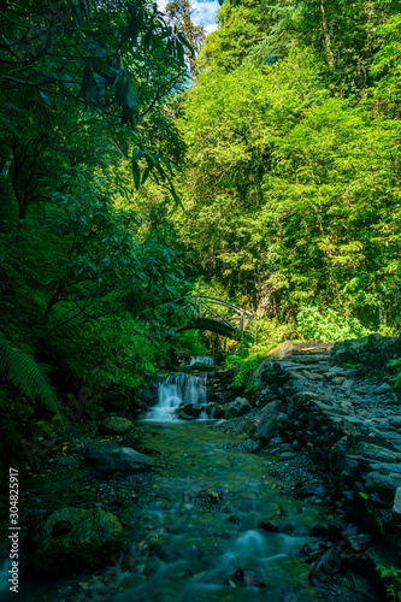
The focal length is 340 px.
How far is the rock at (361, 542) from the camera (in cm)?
248.4
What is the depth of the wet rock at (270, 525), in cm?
320.5
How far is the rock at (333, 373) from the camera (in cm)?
628.5
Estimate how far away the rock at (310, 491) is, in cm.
364.5
